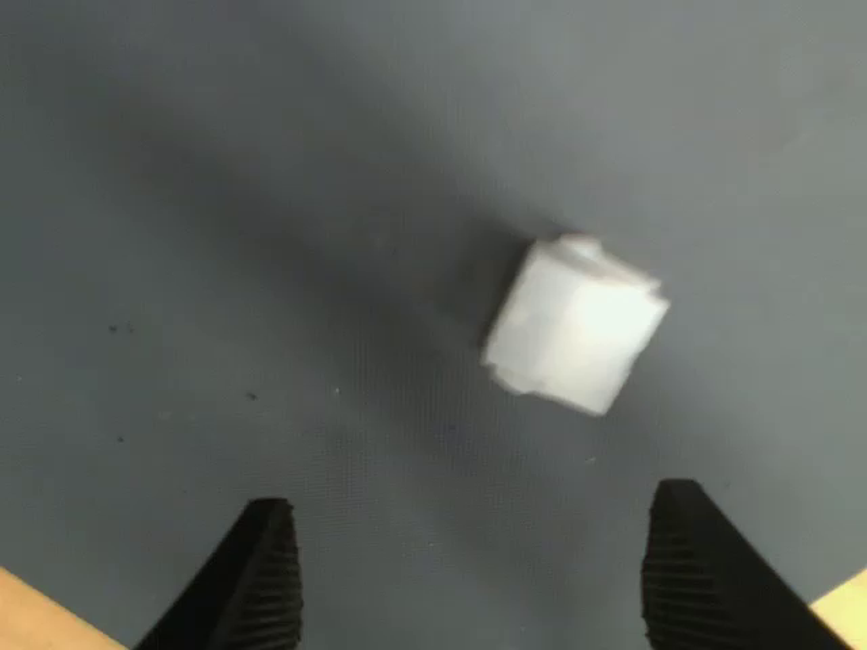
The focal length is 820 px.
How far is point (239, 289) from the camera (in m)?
0.158
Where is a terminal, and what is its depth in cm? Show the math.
Position in the image: (577, 327)
Edge pixels: (541, 395), (610, 254)
Apparent span = √((610 - 541)² + (395 - 254)²) = 157 px
Real span ≈ 2.8 cm
Depth = focal length × real span / apparent span = 820 × 2.8 / 157 = 14.6 cm
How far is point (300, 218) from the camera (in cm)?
15.2
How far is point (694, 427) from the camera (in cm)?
16.5
